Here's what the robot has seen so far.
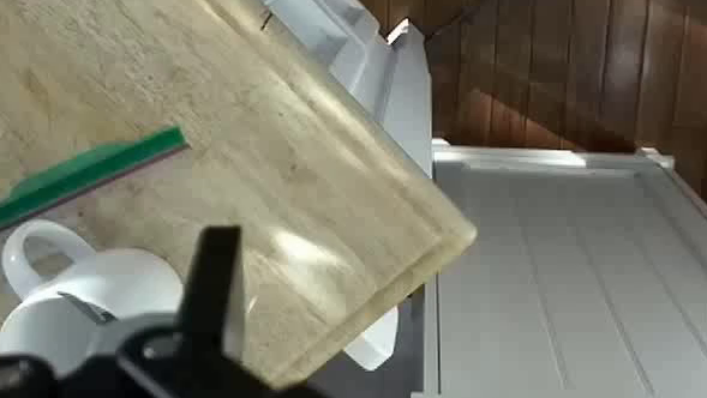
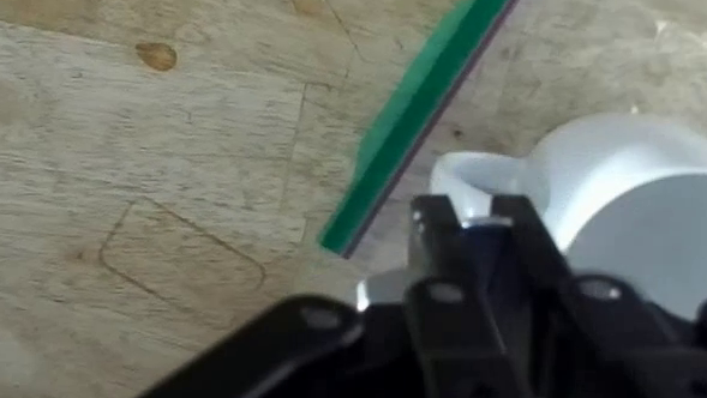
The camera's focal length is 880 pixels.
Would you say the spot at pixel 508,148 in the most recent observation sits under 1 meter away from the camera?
yes
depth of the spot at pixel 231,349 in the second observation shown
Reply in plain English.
Seen from the camera, the spot at pixel 231,349 in the second observation shown lies at a depth of 0.11 meters.
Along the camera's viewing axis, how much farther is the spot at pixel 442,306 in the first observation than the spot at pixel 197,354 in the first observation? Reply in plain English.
Relative to the spot at pixel 197,354 in the first observation, the spot at pixel 442,306 in the first observation is further back by 0.77 meters.
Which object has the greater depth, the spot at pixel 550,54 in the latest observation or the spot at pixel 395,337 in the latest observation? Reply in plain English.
Between the spot at pixel 395,337 in the latest observation and the spot at pixel 550,54 in the latest observation, the one that lies farther from the camera is the spot at pixel 550,54 in the latest observation.
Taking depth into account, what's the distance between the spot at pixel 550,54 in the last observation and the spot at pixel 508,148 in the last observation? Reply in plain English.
The distance separating the spot at pixel 550,54 in the last observation and the spot at pixel 508,148 in the last observation is roughly 0.05 meters.
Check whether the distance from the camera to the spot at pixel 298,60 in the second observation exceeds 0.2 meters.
yes
